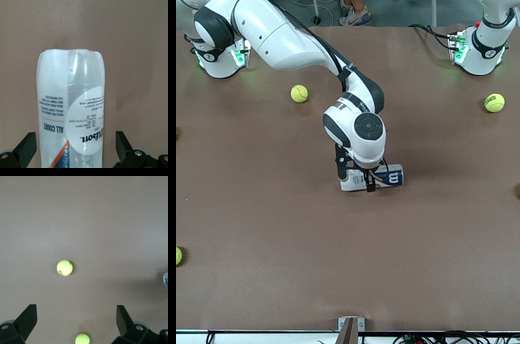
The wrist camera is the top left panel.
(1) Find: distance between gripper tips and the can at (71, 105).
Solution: ~0.055 metres
